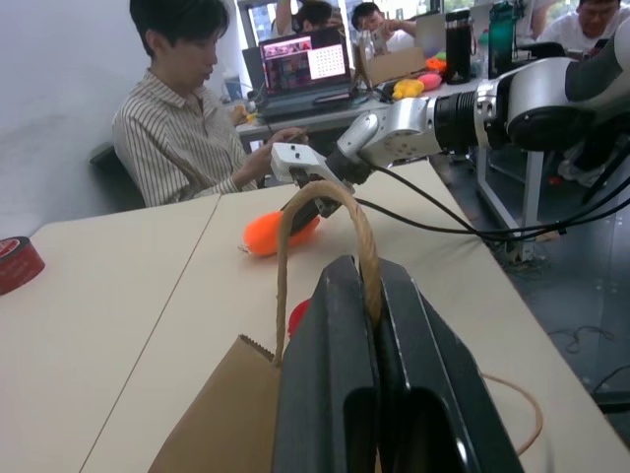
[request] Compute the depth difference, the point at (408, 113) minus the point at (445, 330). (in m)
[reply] 0.342 meters more distance.
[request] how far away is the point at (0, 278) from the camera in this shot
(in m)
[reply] Somewhere near 0.615 meters.
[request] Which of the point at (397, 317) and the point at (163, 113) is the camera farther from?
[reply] The point at (163, 113), it's more distant.
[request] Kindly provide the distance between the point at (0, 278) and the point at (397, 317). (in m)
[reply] It comes to 0.757 meters.
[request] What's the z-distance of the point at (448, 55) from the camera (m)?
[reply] Maybe 1.136 meters.
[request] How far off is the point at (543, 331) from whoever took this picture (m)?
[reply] I'd estimate 0.356 meters.
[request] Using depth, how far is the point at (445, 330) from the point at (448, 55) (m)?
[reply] About 1.258 meters apart.
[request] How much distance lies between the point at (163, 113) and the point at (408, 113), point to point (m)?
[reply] Around 0.674 meters.
